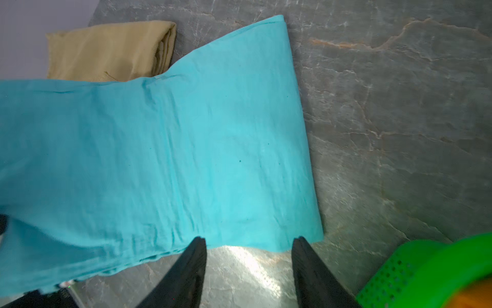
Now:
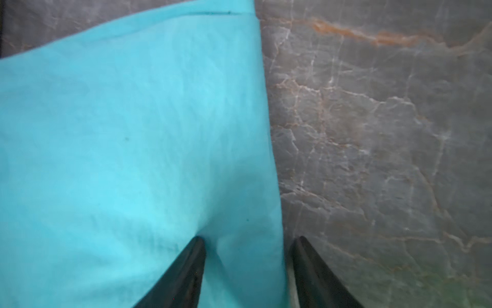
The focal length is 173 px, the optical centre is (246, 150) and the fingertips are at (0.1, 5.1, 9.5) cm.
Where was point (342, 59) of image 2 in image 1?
[323, 54]
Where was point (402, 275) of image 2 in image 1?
[348, 150]
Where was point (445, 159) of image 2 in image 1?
[369, 97]
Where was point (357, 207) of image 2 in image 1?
[328, 119]
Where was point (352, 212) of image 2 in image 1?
[325, 121]
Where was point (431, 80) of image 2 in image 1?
[363, 62]
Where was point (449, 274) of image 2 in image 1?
[370, 149]
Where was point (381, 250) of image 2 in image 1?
[338, 138]
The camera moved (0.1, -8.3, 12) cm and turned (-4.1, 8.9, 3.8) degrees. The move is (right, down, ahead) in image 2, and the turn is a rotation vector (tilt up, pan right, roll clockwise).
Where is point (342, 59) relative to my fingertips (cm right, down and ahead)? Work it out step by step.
Same point in image 1: (323, 54)
Lens distortion: small
Corrected for the turn = (323, 54) rotated by (4.1, -8.9, -3.8) degrees = (289, 39)
Disparity in x = 289 - 342 = -53 px
Pixels from centre = 289 - 246 = 43 px
Depth = (focal length * move right - pixels from centre * move ahead) / disparity = (173 * 0.1 - 43 * 12) / (-53) = (17.3 - 516) / (-53) = -498.7 / (-53) = 9.4 cm
Right of the camera ~ 5.3 cm
Down from the camera ~ -4.6 cm
Offset = (right, down, depth) - fingertips = (5.3, -4.6, 9.4) - (0.1, 5.1, 9.5) = (5.2, -9.7, -0.1) cm
Between the fingers? no
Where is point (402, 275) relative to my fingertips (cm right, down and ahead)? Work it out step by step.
Same point in image 1: (348, 150)
Lens distortion: small
Corrected for the turn = (348, 150) rotated by (4.1, -8.9, -3.8) degrees = (314, 133)
Disparity in y = 133 - 275 = -142 px
Pixels from centre = 133 - 150 = -17 px
Depth = (focal length * move down - pixels from centre * move ahead) / disparity = (173 * (-8.3) - (-17) * 12) / (-142) = (-1435.9 - (-204)) / (-142) = -1231.9 / (-142) = 8.7 cm
Right of the camera ~ 7.9 cm
Down from the camera ~ 5.9 cm
Offset = (right, down, depth) - fingertips = (7.9, 5.9, 8.7) - (0.1, 5.1, 9.5) = (7.8, 0.8, -0.8) cm
Between the fingers? no
